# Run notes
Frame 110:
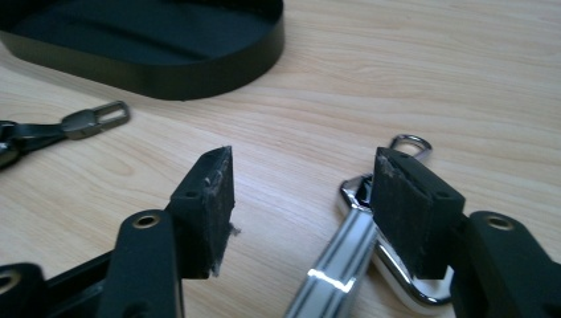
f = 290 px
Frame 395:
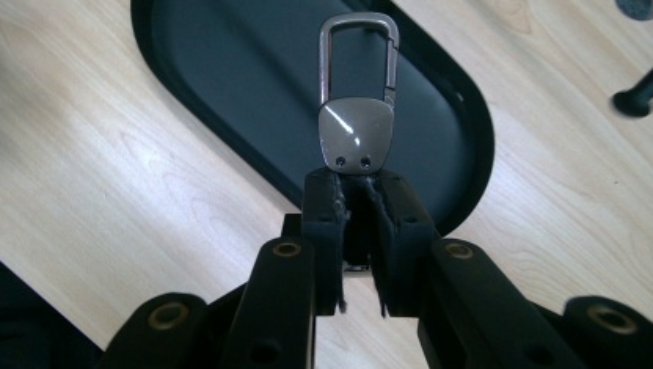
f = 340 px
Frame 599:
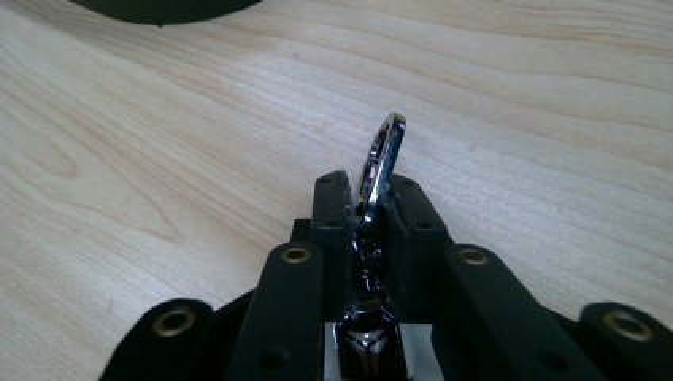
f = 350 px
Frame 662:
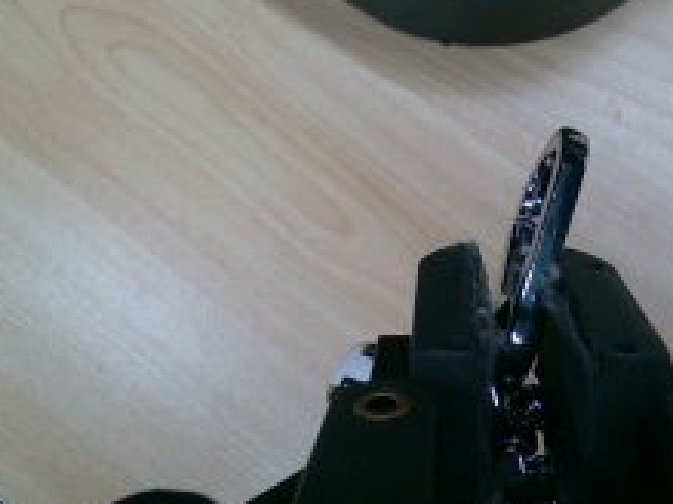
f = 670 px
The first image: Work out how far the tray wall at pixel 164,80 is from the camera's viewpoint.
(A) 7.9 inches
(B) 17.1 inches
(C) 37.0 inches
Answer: (A) 7.9 inches
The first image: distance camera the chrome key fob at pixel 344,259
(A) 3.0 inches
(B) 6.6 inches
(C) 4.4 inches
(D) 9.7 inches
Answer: (C) 4.4 inches
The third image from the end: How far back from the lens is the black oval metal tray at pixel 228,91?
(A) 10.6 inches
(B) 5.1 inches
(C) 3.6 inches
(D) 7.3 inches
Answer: (A) 10.6 inches
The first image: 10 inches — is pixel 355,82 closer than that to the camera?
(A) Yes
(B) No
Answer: (A) Yes
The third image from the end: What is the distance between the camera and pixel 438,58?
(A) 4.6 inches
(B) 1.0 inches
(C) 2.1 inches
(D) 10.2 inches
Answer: (D) 10.2 inches
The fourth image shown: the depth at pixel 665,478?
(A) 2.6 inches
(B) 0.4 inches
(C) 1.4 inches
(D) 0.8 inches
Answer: (A) 2.6 inches
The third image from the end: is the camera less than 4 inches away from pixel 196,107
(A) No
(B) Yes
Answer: (A) No
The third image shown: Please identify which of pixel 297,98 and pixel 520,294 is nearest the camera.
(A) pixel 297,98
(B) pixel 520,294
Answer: (B) pixel 520,294
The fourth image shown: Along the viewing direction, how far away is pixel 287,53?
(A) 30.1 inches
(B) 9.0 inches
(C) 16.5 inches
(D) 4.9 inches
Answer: (B) 9.0 inches
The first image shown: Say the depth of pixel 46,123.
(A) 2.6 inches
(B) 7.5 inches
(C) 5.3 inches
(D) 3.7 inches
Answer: (B) 7.5 inches
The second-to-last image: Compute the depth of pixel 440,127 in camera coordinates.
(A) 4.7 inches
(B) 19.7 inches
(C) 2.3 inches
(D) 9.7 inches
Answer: (A) 4.7 inches
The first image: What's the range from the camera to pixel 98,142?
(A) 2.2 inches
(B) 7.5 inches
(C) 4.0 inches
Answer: (B) 7.5 inches
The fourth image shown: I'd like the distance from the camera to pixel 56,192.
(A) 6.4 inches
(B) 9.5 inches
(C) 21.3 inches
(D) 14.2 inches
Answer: (B) 9.5 inches
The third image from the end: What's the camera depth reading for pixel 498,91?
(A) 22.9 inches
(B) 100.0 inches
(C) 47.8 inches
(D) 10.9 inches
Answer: (D) 10.9 inches
